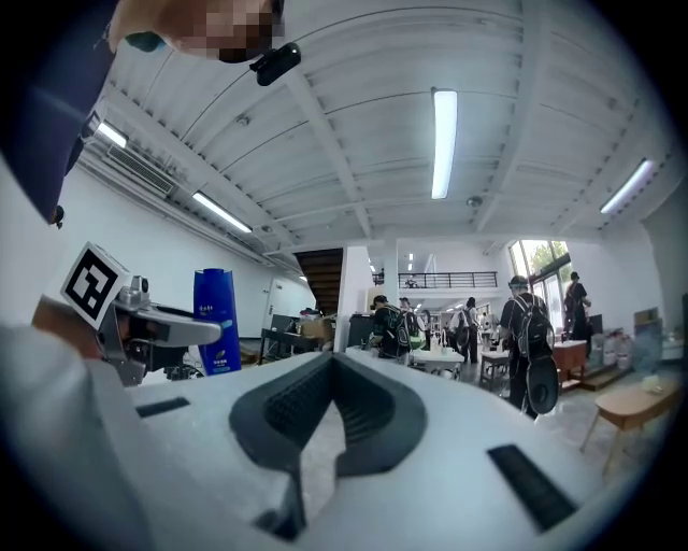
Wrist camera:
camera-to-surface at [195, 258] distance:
269 cm
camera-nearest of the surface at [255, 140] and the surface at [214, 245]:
the surface at [255, 140]
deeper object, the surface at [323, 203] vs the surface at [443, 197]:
the surface at [323, 203]
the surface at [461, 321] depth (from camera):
238 cm
